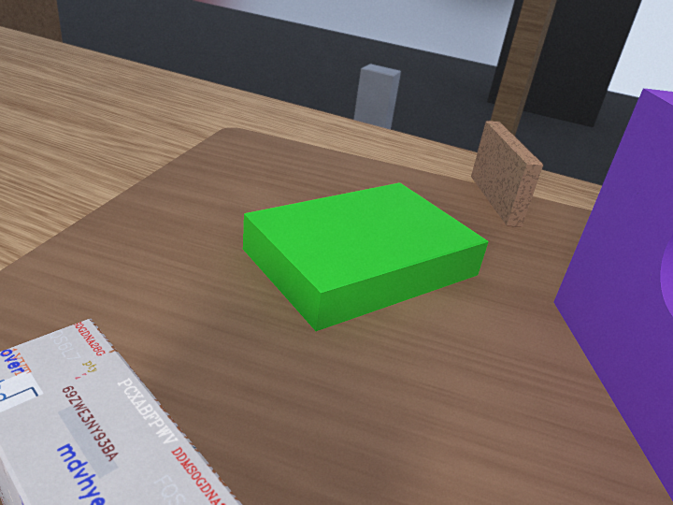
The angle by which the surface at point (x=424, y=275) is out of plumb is 0°.
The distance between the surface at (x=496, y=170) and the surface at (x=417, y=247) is 13.0 cm.
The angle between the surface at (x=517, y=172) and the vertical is 0°.
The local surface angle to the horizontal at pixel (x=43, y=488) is 0°.
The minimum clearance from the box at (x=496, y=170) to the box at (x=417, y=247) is 6.1 cm.
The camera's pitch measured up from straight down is 58°.
